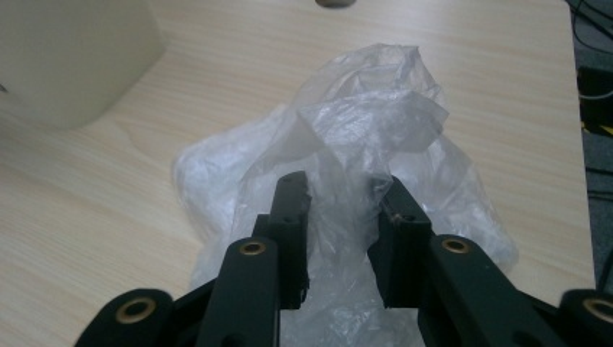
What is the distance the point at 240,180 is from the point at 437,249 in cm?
15.1

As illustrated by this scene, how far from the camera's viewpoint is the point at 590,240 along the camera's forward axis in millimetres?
199

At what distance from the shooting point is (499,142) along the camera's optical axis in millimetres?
244

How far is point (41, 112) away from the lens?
250mm

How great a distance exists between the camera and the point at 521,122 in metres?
0.255

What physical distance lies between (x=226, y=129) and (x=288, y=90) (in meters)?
0.068

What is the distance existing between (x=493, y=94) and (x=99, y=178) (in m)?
0.333

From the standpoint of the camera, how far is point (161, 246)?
0.678ft

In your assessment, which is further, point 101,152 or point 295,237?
point 101,152

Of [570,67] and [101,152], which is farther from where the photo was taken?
[570,67]

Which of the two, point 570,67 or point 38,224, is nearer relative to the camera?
point 38,224

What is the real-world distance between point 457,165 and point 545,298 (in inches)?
3.57

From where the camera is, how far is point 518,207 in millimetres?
213

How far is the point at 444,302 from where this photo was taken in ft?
0.200

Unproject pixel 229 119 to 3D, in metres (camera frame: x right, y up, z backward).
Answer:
(-0.066, 0.046, -0.268)

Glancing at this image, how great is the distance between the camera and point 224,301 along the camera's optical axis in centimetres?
5.4

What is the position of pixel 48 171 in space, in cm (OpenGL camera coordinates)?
(-20.2, 0.2, -24.4)

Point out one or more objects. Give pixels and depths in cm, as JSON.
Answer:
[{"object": "bag", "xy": [362, 123], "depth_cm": 9.4}]
